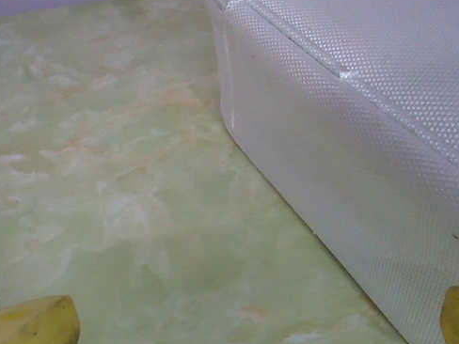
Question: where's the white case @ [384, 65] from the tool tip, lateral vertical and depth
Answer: Right: 41 mm, then up: 53 mm, then forward: 51 mm

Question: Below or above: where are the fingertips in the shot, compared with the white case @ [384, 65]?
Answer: Below

